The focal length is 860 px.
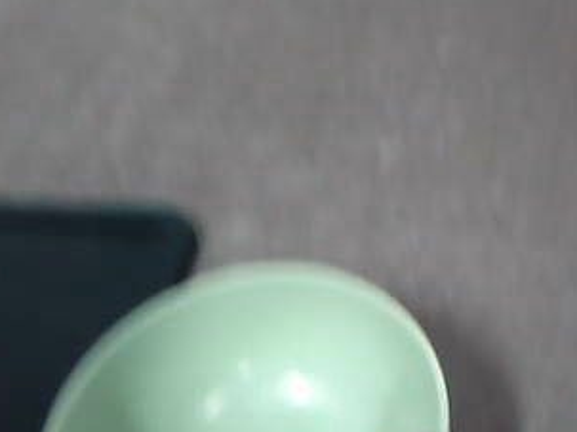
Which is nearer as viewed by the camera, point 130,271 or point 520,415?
point 520,415

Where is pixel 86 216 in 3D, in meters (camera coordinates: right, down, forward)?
(-0.099, 0.000, 0.442)

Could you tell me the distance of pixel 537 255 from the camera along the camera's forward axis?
0.374m

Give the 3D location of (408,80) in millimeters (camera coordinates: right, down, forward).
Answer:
(66, -75, 476)

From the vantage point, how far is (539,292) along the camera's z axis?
361 millimetres

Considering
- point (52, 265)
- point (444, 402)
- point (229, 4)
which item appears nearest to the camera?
point (444, 402)

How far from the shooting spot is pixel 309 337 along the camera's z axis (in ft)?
1.122

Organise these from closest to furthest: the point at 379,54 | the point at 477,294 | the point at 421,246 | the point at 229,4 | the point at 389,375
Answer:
1. the point at 389,375
2. the point at 477,294
3. the point at 421,246
4. the point at 379,54
5. the point at 229,4

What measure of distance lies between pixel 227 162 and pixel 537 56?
179 millimetres

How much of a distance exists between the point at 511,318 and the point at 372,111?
0.156 meters

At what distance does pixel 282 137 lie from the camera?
464mm

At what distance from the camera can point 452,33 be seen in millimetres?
497

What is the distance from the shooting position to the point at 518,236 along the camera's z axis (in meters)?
0.384

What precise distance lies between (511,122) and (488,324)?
5.01 inches

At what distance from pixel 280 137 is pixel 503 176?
0.122m

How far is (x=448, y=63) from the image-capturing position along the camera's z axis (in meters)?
0.479

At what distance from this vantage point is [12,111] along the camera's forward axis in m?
0.530

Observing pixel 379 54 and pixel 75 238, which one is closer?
pixel 75 238

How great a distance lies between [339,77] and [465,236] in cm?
14.3

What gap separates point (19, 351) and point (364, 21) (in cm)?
27.1

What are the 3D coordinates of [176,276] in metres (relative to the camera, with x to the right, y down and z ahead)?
(-0.051, 0.028, 0.405)

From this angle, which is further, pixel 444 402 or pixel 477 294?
pixel 477 294

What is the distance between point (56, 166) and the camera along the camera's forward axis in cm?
48.6
